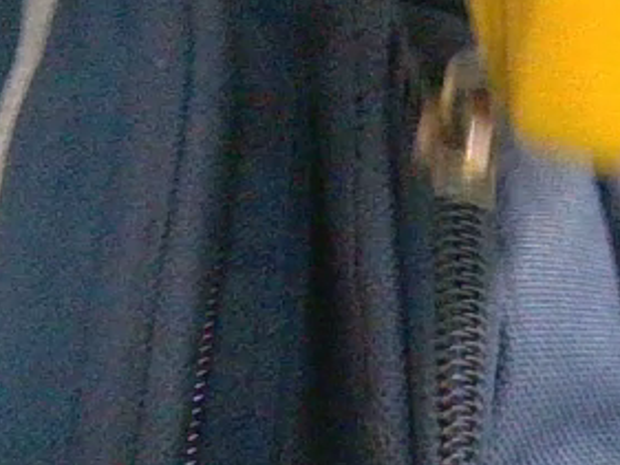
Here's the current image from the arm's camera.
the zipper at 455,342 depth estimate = 9.6 centimeters
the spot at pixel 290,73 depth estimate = 14.0 centimeters
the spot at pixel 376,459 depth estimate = 9.1 centimeters
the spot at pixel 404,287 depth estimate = 10.1 centimeters
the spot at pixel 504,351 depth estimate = 10.9 centimeters
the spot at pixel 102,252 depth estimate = 13.3 centimeters
